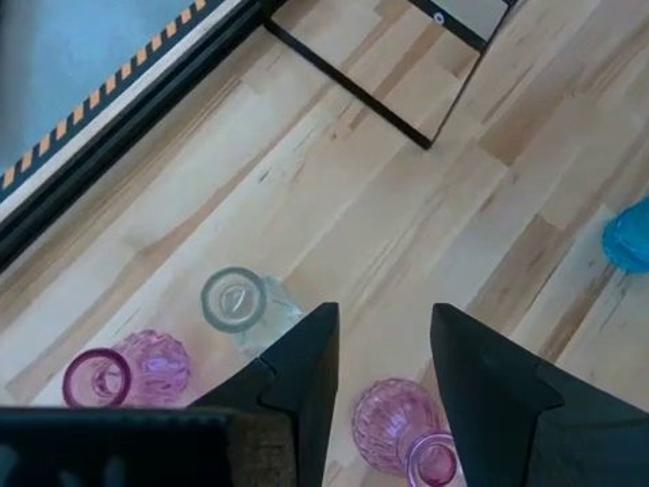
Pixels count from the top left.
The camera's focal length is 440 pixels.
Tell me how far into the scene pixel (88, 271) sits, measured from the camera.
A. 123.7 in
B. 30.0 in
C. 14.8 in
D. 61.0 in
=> C.
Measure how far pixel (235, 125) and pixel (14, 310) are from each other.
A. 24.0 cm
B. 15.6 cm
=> A.
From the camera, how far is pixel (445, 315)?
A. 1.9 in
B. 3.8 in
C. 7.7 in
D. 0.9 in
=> B.
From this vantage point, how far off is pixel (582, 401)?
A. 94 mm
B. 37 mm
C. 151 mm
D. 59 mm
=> D.
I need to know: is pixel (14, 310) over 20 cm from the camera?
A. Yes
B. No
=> A.
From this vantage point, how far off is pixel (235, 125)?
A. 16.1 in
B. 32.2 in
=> A.
